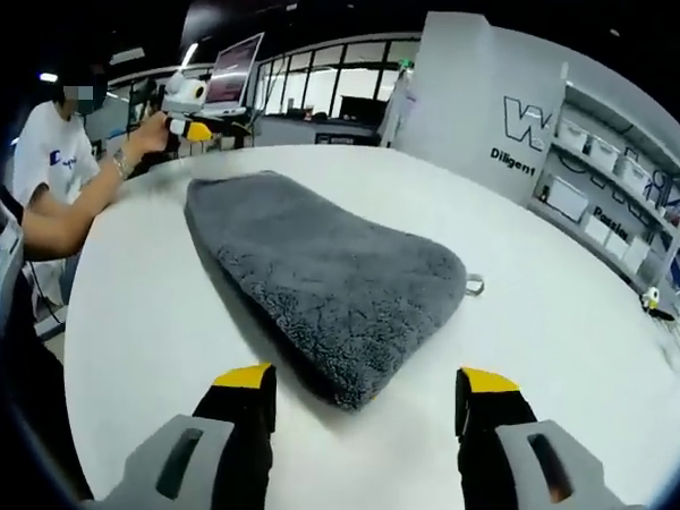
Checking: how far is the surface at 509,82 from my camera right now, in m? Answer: 1.507
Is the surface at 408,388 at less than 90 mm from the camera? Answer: no
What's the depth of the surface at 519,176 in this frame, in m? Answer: 1.835
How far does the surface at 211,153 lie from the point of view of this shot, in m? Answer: 0.598
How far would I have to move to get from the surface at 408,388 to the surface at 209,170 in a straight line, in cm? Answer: 53.8
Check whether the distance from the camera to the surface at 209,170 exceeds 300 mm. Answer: yes
